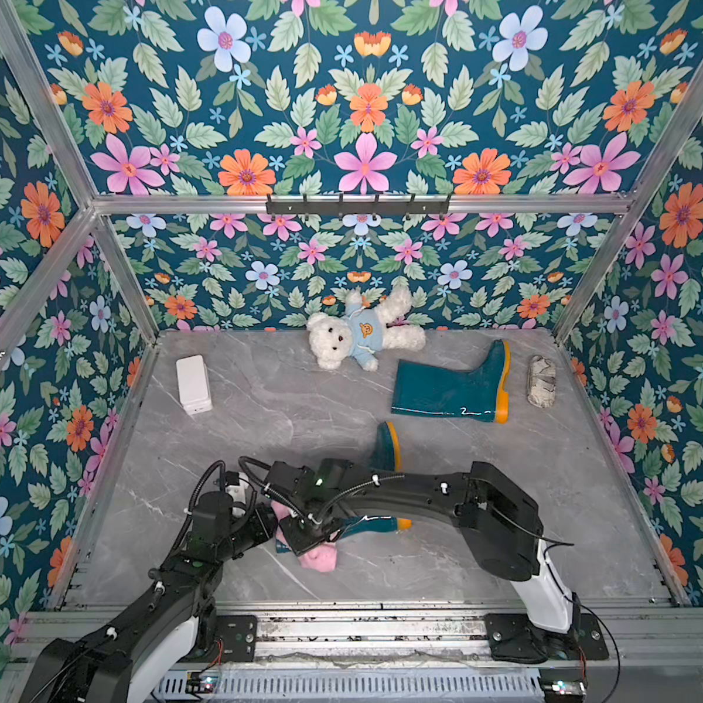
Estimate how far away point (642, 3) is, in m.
0.70
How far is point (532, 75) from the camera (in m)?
0.77
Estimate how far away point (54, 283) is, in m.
0.87
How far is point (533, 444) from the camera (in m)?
1.00
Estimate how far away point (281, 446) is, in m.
1.01
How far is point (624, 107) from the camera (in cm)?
81.4
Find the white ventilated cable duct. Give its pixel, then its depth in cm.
(385, 685), 71.2 cm
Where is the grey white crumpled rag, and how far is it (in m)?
(541, 387), 1.065 m
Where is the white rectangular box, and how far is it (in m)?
(192, 386), 1.054 m
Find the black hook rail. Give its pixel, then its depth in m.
(401, 204), 0.943 m
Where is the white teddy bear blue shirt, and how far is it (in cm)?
(364, 330), 111.5 cm
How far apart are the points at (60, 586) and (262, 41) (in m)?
1.08
